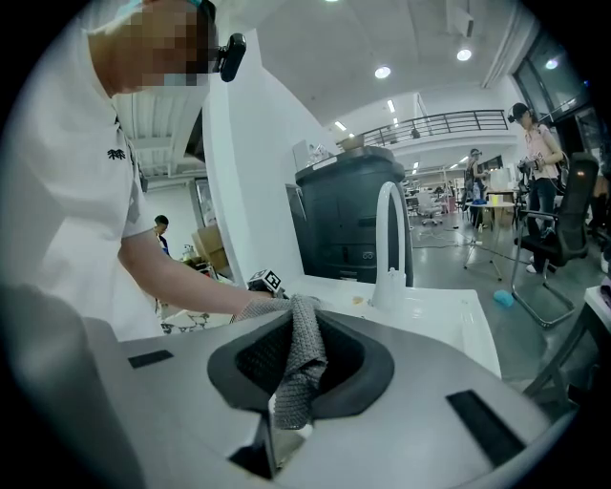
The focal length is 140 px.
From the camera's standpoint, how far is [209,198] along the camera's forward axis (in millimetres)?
1848

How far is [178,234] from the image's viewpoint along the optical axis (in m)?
2.301

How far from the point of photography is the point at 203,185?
1778 mm

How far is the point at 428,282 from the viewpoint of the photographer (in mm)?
1277

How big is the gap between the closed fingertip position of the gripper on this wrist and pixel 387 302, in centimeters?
40.4

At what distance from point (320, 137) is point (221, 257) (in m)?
2.880

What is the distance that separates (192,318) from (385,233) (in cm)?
80.1

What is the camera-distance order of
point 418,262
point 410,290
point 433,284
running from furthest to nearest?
point 418,262 → point 433,284 → point 410,290

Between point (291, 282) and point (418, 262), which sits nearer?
point (291, 282)

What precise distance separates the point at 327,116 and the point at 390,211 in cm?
429.1

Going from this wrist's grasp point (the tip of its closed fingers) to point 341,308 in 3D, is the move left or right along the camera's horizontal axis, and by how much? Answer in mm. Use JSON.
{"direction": "right", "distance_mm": 131}

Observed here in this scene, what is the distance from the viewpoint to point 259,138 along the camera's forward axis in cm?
52.6

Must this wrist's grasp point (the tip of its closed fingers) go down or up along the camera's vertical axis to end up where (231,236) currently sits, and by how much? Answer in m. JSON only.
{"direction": "up", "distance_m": 0.077}

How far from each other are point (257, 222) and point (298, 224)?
1.819 feet

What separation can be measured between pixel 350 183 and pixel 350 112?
421.6cm

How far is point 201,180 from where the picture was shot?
1758mm

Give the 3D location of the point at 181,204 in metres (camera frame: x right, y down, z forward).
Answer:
(-2.486, -0.740, 2.331)

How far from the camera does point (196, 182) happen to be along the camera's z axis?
1.707m

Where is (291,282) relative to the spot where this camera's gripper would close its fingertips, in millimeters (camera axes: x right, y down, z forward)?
(-58, 141, 563)

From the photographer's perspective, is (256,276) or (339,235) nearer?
(256,276)

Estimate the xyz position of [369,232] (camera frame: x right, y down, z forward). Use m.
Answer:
(0.294, -0.041, 0.623)

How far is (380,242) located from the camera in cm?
17.9

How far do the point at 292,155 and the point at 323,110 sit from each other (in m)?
2.426

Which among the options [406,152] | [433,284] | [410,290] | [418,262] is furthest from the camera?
[406,152]

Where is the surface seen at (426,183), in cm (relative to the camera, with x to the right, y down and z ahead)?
(359.8, -171.9, 337.2)

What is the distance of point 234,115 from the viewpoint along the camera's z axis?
429 mm

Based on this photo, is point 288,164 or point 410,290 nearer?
point 410,290
